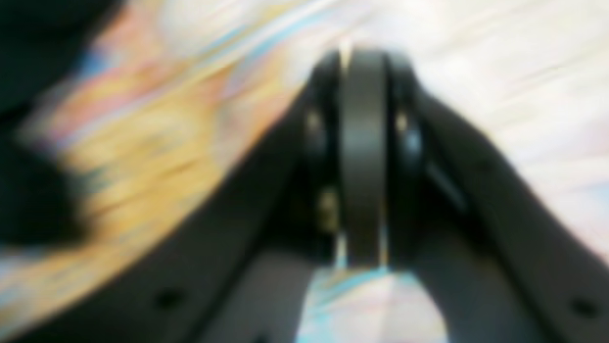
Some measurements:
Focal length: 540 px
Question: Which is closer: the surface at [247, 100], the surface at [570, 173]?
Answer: surface at [570, 173]

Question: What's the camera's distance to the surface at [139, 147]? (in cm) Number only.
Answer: 21.8

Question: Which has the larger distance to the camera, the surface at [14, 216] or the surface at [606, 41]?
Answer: surface at [14, 216]

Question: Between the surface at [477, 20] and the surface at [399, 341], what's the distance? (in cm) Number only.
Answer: 11.9

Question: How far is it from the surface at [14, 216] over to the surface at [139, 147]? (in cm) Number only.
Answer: 5.6

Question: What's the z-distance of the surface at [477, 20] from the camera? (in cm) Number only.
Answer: 19.2

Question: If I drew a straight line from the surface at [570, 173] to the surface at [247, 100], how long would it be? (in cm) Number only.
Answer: 12.2

